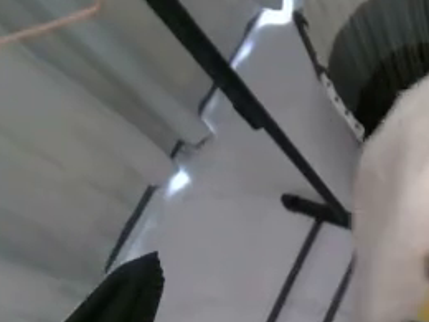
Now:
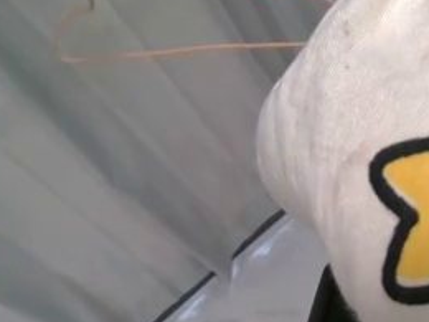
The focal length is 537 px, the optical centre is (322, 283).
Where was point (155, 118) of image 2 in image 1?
out of view
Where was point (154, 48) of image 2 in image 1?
out of view
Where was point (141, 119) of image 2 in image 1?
out of view
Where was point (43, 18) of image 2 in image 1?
out of view
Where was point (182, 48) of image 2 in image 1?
out of view
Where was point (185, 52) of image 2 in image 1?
out of view
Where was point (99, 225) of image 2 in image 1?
out of view
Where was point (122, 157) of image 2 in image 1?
out of view
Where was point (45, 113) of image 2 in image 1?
out of view
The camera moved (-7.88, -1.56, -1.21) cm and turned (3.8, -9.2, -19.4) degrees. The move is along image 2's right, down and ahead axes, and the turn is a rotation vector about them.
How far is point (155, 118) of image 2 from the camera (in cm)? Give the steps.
In image 1: out of view, so can't triangulate
Depth ≈ 133.9 cm
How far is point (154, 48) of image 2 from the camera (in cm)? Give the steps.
In image 1: out of view, so can't triangulate
Depth ≈ 122.8 cm
